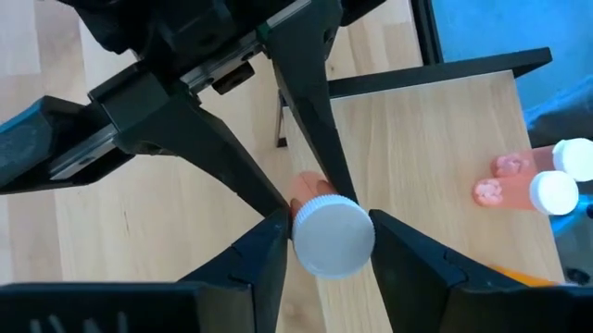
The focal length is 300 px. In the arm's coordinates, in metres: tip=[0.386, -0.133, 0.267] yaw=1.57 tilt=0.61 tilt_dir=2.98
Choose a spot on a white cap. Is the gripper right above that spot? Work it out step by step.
White cap: pixel (334, 235)
Going straight down, the gripper lands at: (327, 221)
Error right in the image ≈ 0.000 m
Error up in the image ≈ -0.006 m
Image right, in the arm's axes = (cos(yaw), sin(yaw)) = (cos(1.57), sin(1.57)) = (0.001, 1.000)
Image up, in the arm's axes = (-sin(yaw), cos(yaw)) = (-1.000, 0.001)
Move = error right × image right + error up × image up = 0.000 × (0.001, 1.000) + (-0.006) × (-1.000, 0.001) = (0.006, 0.000) m
New position = tip + move = (0.386, -0.133) + (0.006, 0.000) = (0.392, -0.133) m
Length of the move = √(0.006² + 0.000²) = 0.006 m
Lined up (within 0.02 m)? 0.006 < 0.02, so yes
